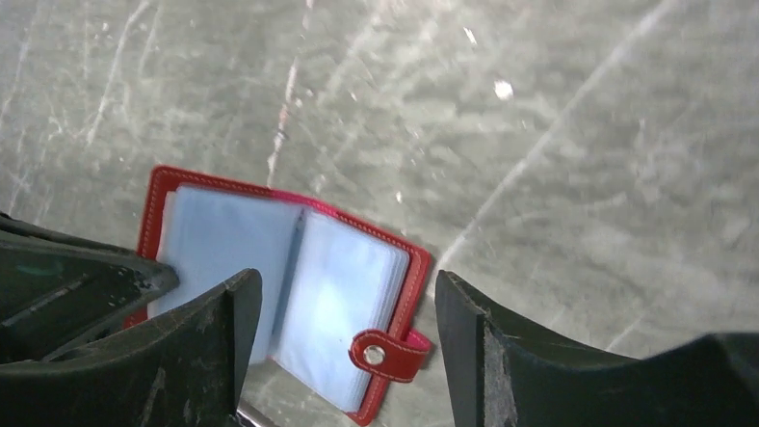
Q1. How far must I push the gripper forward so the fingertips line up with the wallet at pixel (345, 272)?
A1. 4.2 cm

